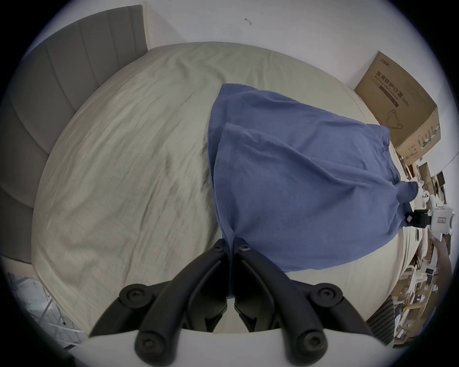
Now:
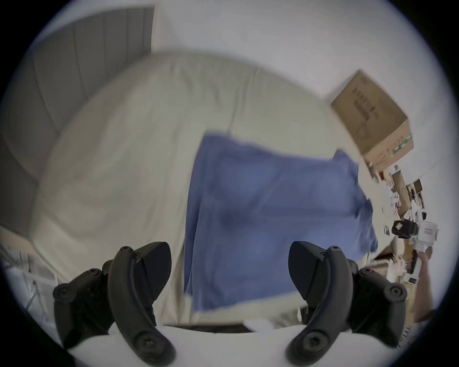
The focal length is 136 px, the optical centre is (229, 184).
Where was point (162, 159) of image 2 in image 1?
[136, 192]
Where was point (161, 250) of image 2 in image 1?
on the gripper
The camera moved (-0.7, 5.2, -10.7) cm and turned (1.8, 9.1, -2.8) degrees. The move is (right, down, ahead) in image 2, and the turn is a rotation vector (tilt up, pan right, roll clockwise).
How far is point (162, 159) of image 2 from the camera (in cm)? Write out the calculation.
Match in image 1: (136, 192)
Lens distortion: too large to triangulate
Depth by eye ≈ 22.2 cm
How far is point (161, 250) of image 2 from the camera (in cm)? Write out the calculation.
Match in image 1: it moves with the camera, so can't triangulate
Depth by eye ≈ 8.1 cm
